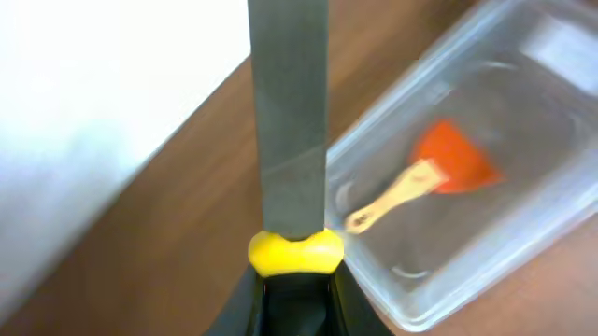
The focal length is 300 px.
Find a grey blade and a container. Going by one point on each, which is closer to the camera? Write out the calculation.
Grey blade: pixel (287, 21), depth ≈ 6.4 cm
Container: pixel (503, 78), depth ≈ 36.9 cm
Depths: 6.4 < 36.9
Closer to the camera: grey blade
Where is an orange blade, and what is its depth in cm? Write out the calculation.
Location: (445, 146)
Edge pixels: (426, 133), (473, 189)
Span in the image = √((473 − 426)² + (189 − 133)²) = 73 px
Physical span ≈ 8.7 cm
Distance from the camera = focal length × physical span ÷ span in the image = 300 × 8.7 ÷ 73 = 35.8 cm
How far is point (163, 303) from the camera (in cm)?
47.4
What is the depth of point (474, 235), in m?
0.354
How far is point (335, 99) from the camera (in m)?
0.435
